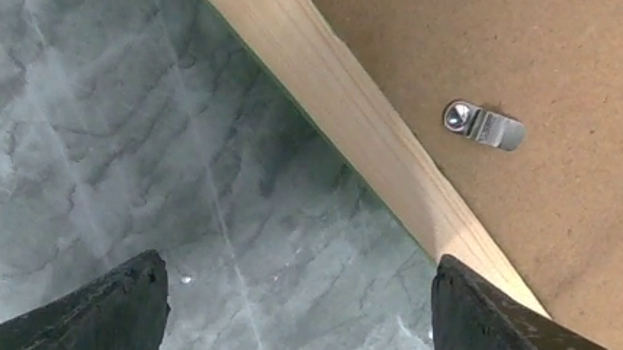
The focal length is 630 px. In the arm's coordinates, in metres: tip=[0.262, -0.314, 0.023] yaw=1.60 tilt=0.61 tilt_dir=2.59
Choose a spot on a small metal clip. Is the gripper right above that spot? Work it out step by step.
Small metal clip: at (469, 121)
Where the gripper would land: (278, 240)
Offset right in the picture ≈ 0.044 m
Offset up in the picture ≈ 0.032 m
Picture right, in the arm's axes = (cos(yaw), sin(yaw)) = (cos(1.60), sin(1.60)) = (-0.029, 1.000)
Picture up, in the arm's axes = (-sin(yaw), cos(yaw)) = (-1.000, -0.029)
Move = offset right · picture right + offset up · picture up = 0.044 · (-0.029, 1.000) + 0.032 · (-1.000, -0.029) = (-0.033, 0.043) m
New position = tip + move = (0.262, -0.314) + (-0.033, 0.043) = (0.229, -0.271) m
Length of the move = √((-0.033)² + 0.043²) = 0.054 m
Lined up (within 0.02 m)? 0.054 ≥ 0.02, so no
